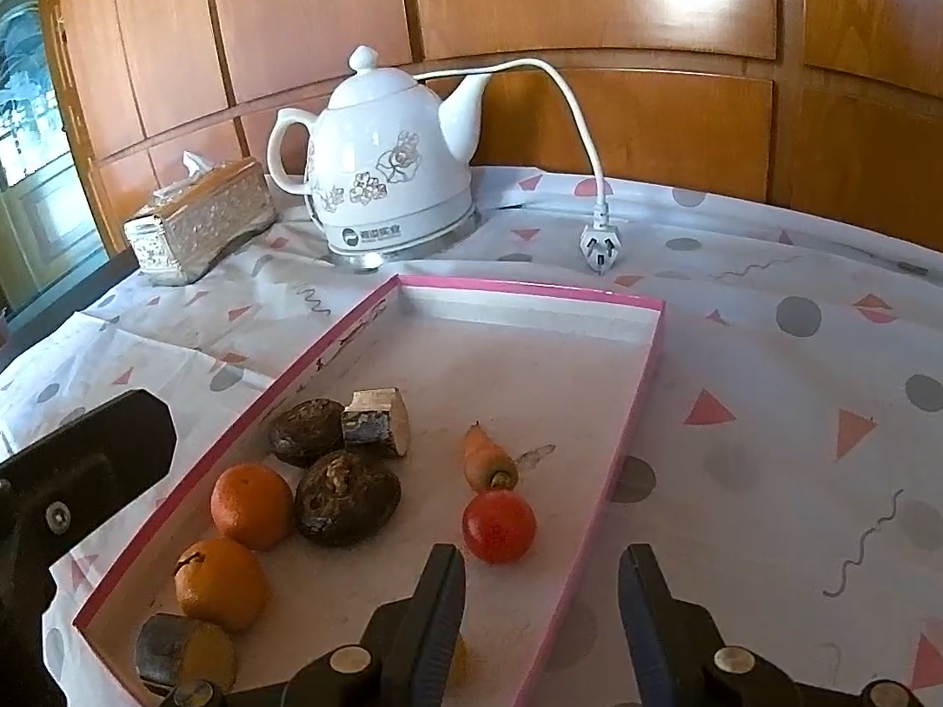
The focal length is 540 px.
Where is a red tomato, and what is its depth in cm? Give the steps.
Pixel: (501, 524)
Opposite edges: (499, 490), (499, 564)
Apparent size = 564 − 490 = 74 px
Real size ≈ 2.9 cm
Depth = focal length × real size / apparent size = 540 × 2.9 / 74 = 21.2 cm
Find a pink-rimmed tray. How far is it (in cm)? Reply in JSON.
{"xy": [544, 363], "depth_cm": 30.7}
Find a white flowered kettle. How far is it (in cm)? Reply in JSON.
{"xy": [385, 183], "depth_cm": 40.0}
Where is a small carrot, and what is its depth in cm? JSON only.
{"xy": [491, 469], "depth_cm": 22.0}
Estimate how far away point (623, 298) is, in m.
0.305
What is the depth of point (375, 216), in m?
0.417
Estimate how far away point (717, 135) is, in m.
0.419
